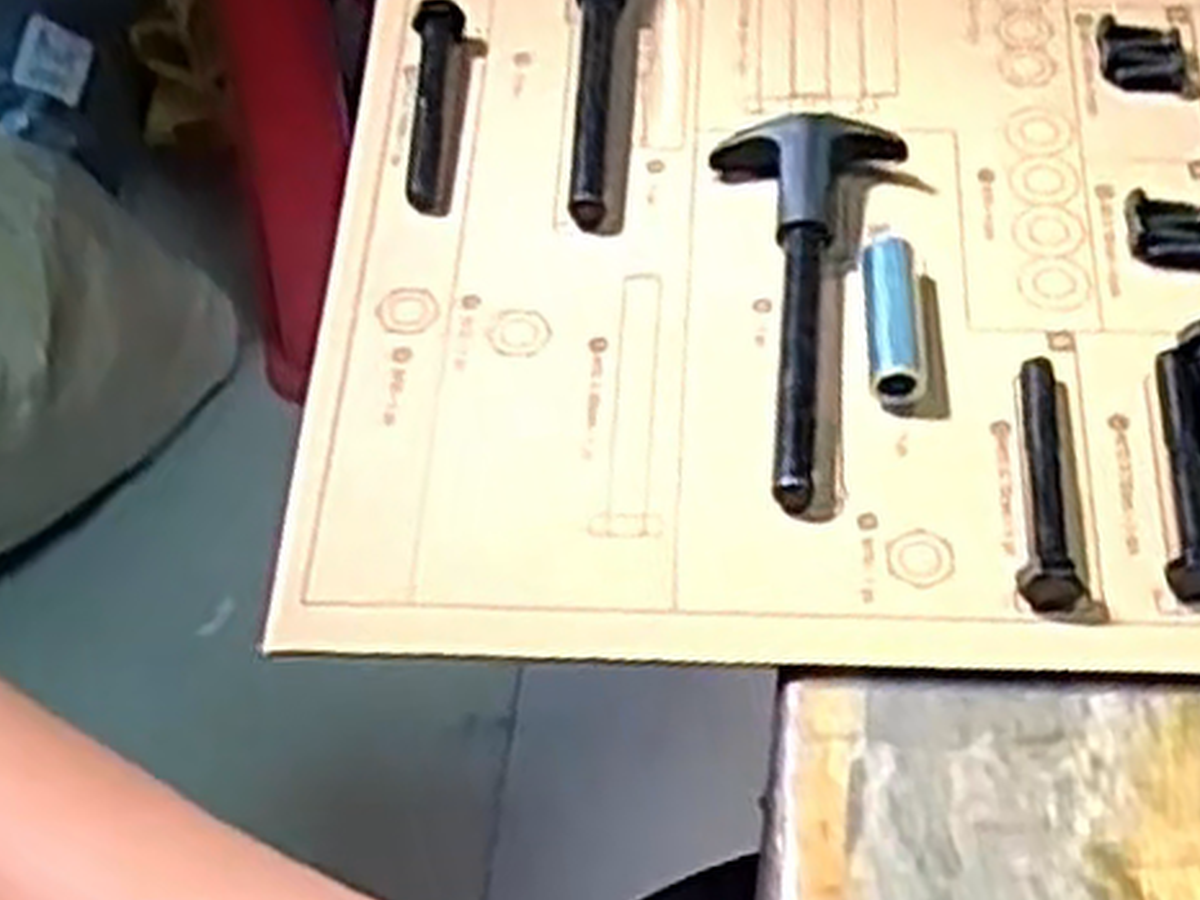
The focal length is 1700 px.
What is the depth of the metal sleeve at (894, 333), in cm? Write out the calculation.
Endpoints: (888, 235), (901, 410)
Real size ≈ 4.9 cm
Size in pixels = √((901 − 888)² + (410 − 235)²) = 175 px
Depth = focal length × real size / size in pixels = 1700 × 4.9 / 175 = 47.6 cm
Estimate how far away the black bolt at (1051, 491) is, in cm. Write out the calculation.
Endpoints: (1050, 361), (1048, 618)
Real size ≈ 6.7 cm
Size in pixels = √((1050 − 1048)² + (618 − 361)²) = 257 px
Depth = focal length × real size / size in pixels = 1700 × 6.7 / 257 = 44.3 cm
